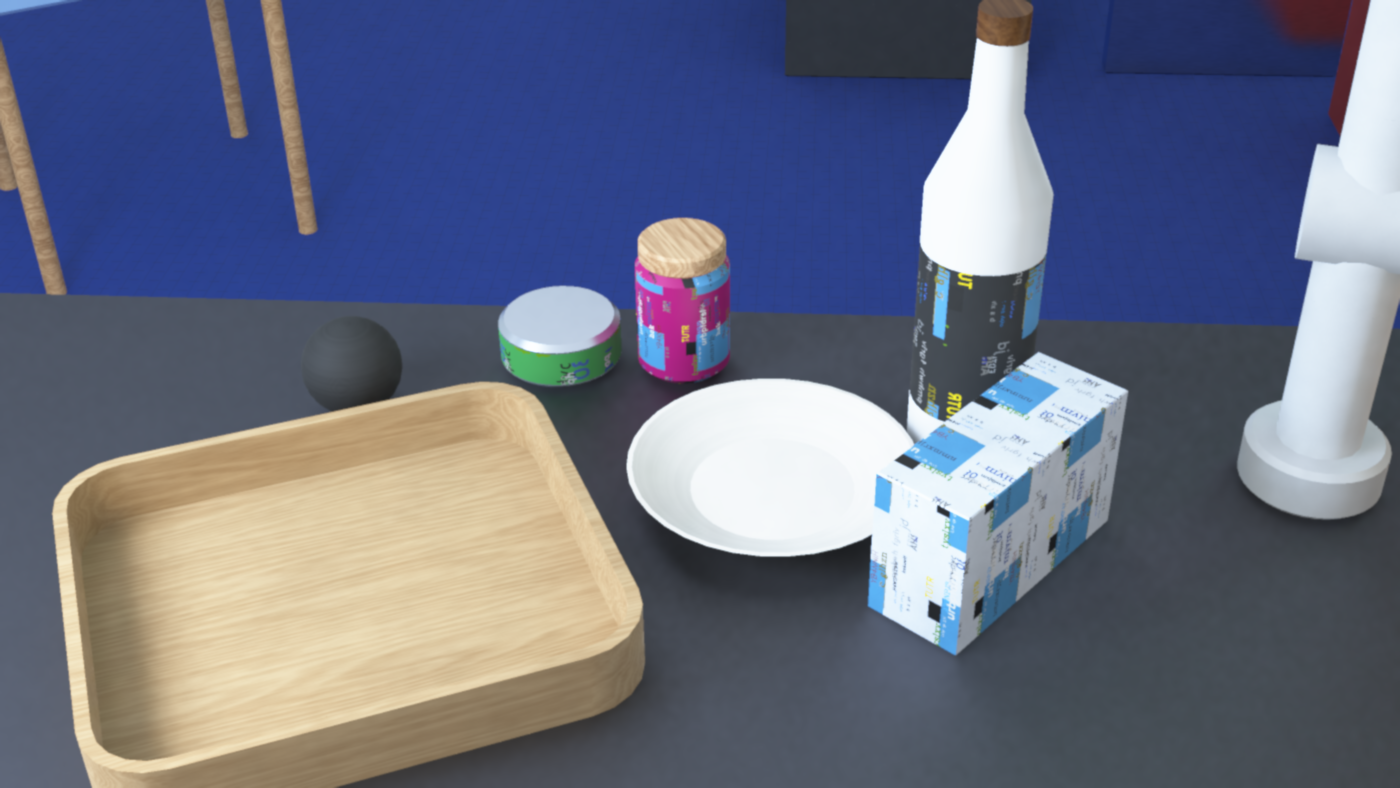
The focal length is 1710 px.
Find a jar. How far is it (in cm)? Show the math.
Position in the image: (683, 300)
Endpoints: (682, 218), (682, 382)
Size in pixels = 382 − 218 = 164 px
Actual size ≈ 11.2 cm
Depth = focal length × actual size / size in pixels = 1710 × 11.2 / 164 = 116.8 cm
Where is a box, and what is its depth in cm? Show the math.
Position in the image: (994, 500)
Endpoints: (869, 606), (1116, 386)
Size in pixels = √((1116 − 869)² + (606 − 386)²) = 331 px
Actual size ≈ 19.3 cm
Depth = focal length × actual size / size in pixels = 1710 × 19.3 / 331 = 99.7 cm
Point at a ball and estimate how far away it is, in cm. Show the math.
Position in the image: (351, 363)
Endpoints: (302, 371), (399, 351)
Size in pixels = √((399 − 302)² + (371 − 351)²) = 99 px
Actual size ≈ 6.4 cm
Depth = focal length × actual size / size in pixels = 1710 × 6.4 / 99 = 110.5 cm
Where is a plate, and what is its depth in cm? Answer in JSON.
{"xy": [765, 466], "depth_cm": 109.9}
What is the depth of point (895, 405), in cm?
116.0
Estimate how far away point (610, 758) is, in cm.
90.0
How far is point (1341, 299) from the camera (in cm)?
98.7
